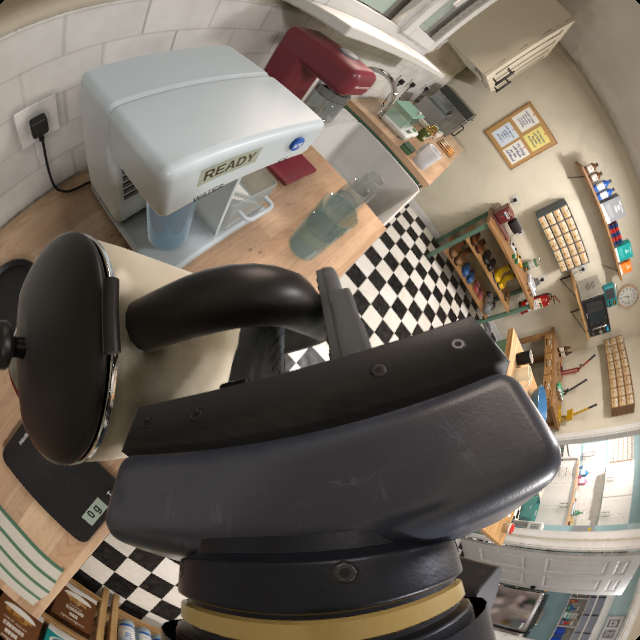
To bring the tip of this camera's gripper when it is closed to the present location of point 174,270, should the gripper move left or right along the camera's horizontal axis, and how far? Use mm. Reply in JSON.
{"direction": "left", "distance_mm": 78}

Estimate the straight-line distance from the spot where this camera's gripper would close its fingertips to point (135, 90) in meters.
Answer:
0.358

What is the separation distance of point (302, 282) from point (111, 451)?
118 mm

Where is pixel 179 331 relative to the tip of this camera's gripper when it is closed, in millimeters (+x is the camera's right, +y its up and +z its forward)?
(-38, -20, -67)

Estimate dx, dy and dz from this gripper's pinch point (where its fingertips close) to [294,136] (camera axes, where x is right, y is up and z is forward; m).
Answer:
(-0.026, 0.252, 0.178)

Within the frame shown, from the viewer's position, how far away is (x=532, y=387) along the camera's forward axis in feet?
4.579

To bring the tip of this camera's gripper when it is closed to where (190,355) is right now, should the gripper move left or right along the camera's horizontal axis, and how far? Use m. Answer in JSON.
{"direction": "left", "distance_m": 0.054}

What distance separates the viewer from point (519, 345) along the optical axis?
4.486 feet

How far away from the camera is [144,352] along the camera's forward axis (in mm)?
97

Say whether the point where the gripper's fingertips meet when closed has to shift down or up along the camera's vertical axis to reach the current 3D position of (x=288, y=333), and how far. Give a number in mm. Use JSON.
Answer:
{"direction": "down", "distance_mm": 27}

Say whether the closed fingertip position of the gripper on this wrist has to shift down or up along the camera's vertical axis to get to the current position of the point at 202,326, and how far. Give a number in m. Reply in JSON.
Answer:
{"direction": "down", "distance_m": 0.019}

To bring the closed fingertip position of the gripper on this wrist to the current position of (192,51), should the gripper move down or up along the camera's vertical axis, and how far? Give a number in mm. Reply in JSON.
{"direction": "up", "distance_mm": 441}

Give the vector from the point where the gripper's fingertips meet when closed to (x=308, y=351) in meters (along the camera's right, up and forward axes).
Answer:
(-0.058, -0.207, 1.475)

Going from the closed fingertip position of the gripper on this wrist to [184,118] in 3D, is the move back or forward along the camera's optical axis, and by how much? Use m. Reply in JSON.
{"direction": "forward", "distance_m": 0.073}

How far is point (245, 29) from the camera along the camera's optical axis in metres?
0.342

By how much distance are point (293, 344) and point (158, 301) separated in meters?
0.140

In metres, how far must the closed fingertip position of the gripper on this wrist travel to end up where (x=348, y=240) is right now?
0.629

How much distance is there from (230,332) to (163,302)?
0.087 meters

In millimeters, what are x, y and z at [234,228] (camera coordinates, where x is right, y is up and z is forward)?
(-181, 194, 533)

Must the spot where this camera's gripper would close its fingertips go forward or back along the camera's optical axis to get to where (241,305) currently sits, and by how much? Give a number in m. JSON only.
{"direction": "back", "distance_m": 0.068}
